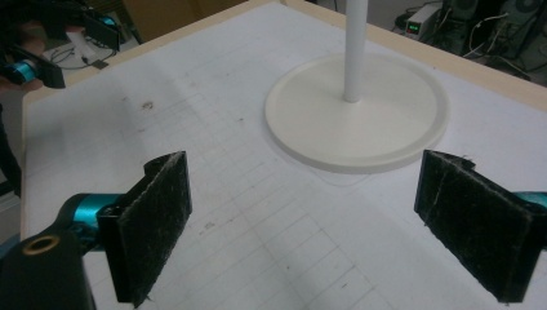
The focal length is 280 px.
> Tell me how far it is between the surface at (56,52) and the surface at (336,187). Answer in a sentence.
The 3D distance between the surface at (56,52) and the surface at (336,187) comes to 99.3 inches.
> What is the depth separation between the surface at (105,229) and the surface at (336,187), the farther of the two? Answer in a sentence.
Depth-wise, the surface at (336,187) exceeds the surface at (105,229) by 8.0 inches.
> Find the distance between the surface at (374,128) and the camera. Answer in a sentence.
The range from the camera to the surface at (374,128) is 11.5 inches.
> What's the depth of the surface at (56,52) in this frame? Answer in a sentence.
From the lens, the surface at (56,52) is about 79.5 inches away.
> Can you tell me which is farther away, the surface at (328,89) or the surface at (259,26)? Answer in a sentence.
When the surface at (328,89) and the surface at (259,26) are compared by camera distance, the farther is the surface at (259,26).
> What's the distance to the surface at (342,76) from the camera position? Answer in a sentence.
Seen from the camera, the surface at (342,76) lies at a depth of 14.3 inches.
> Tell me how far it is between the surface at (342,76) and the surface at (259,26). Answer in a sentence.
Taking depth into account, the surface at (342,76) and the surface at (259,26) are 9.8 inches apart.
